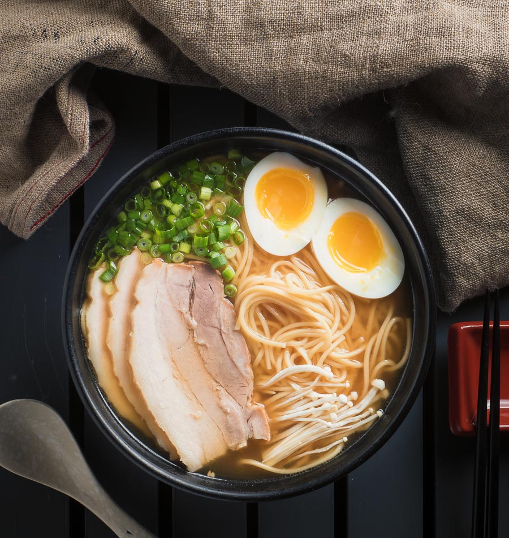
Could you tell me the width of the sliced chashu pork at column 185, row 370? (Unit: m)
0.06 metres
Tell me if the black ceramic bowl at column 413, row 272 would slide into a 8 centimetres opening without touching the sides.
No
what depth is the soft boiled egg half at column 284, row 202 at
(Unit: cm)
44 centimetres
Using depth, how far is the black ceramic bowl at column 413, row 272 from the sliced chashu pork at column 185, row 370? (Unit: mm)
136 millimetres
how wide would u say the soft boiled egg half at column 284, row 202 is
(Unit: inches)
2 inches
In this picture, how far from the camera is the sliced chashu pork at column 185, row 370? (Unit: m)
0.43 metres
